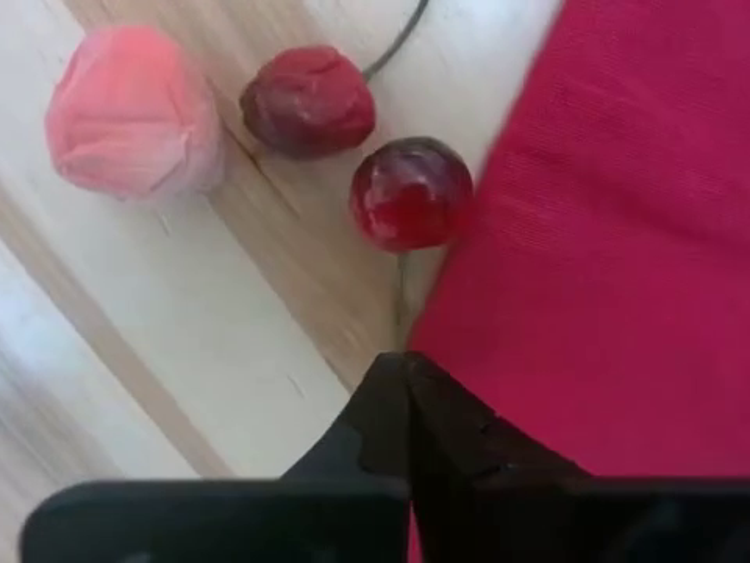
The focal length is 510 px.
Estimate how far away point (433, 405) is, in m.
0.080
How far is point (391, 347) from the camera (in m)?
0.110
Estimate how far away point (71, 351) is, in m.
0.113
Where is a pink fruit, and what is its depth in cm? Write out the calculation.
Position in the image: (135, 113)
Edge pixels: (45, 131), (208, 93)
Span in the image = sqrt((208 - 45)^2 + (131 - 93)^2) = 167 px
Real span: about 2.6 cm
Distance = focal length * real span / span in the image = 510 * 2.6 / 167 = 7.9 cm
